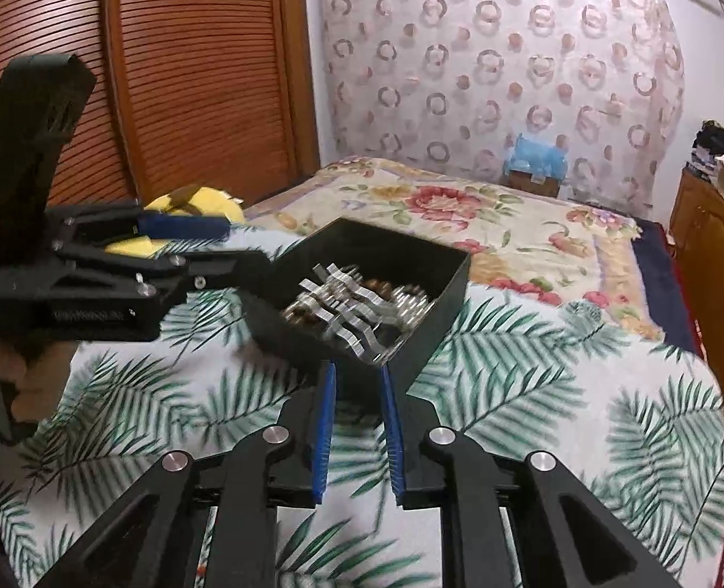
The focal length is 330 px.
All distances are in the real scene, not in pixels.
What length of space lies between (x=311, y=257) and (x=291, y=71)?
1.247 metres

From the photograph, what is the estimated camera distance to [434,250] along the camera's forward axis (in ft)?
0.841

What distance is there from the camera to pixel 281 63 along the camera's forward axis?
106.2 cm

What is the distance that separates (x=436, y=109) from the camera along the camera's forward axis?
178.2cm

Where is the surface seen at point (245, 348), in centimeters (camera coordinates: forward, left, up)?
(25.6, 9.6, -4.5)

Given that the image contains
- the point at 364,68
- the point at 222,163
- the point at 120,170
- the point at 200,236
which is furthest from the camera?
the point at 364,68

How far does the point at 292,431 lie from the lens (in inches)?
3.15

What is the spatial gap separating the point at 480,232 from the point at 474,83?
4.136ft

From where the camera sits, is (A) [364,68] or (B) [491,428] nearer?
(B) [491,428]

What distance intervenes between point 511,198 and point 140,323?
1.290 m

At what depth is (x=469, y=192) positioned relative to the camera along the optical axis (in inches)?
46.83

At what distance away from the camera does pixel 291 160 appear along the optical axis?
133.1 centimetres

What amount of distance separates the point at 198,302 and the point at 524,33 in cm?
205.8

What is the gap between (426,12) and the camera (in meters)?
1.400

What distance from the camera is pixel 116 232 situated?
14.9cm

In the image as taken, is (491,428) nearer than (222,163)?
Yes

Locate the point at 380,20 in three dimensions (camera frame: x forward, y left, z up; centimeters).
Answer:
(153.9, -12.2, 172.4)

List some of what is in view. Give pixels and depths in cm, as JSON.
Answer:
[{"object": "box", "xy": [446, 299], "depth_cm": 21.3}, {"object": "comb", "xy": [355, 315], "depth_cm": 24.0}]
